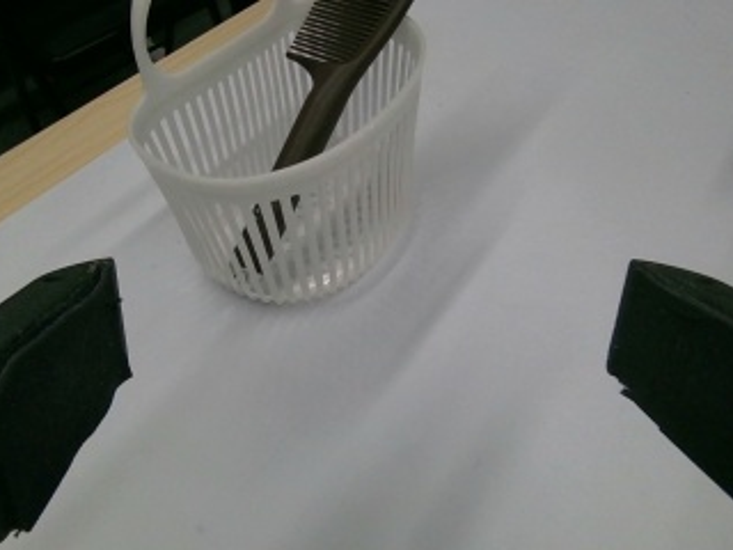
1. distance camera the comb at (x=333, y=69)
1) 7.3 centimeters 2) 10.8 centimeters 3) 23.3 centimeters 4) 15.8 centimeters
3)
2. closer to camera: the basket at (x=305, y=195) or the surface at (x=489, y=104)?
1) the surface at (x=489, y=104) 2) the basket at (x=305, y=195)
2)
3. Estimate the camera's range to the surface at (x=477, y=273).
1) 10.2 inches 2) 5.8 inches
1)
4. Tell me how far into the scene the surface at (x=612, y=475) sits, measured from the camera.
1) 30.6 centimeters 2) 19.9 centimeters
2)
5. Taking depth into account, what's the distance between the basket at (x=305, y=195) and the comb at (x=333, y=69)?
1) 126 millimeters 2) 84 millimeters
2)
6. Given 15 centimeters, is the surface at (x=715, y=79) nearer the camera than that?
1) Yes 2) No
2)
